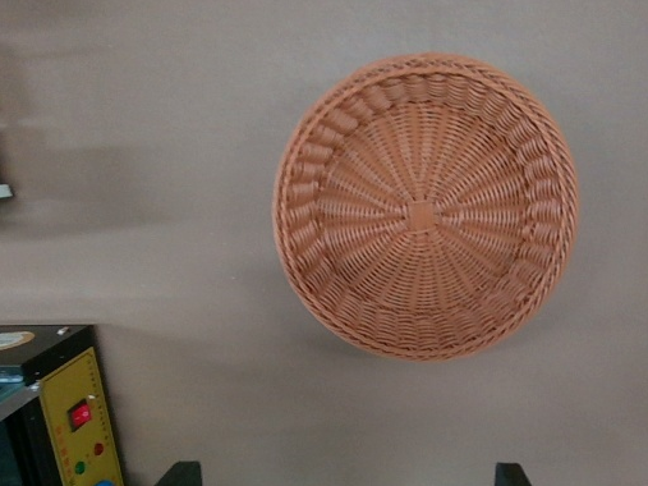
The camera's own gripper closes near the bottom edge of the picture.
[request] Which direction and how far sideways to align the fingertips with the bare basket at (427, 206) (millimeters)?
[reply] To line the gripper up with the bare basket at (427, 206), it needs to move 54 mm to the right.
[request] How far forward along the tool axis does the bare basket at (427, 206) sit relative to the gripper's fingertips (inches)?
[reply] Depth-wise, along the approach, the bare basket at (427, 206) lies in front of the fingers by 14.8 in.
